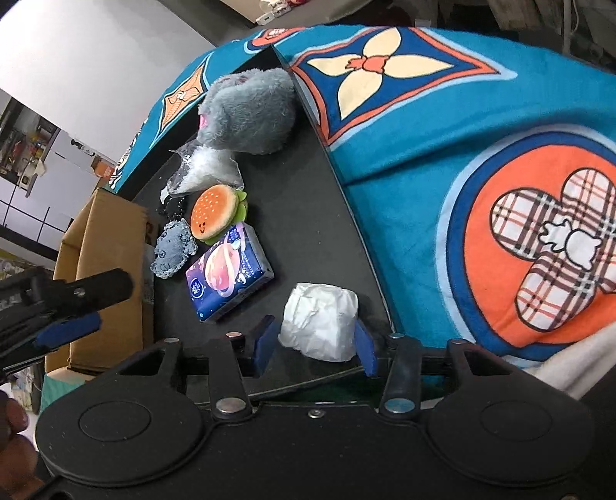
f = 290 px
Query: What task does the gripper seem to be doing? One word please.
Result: Grasping
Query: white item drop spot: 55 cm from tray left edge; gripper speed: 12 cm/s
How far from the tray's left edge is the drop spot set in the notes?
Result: 55 cm
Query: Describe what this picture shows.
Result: A black gripper is closing around a crumpled white item on a dark tray holding a burger toy, a blue and pink pack and fluffy grey items, beside a colorful blue patterned fabric.
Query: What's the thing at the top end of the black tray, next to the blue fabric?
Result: It's a fluffy grey plush item.
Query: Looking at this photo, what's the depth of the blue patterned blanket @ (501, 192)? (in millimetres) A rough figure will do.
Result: 147 mm.
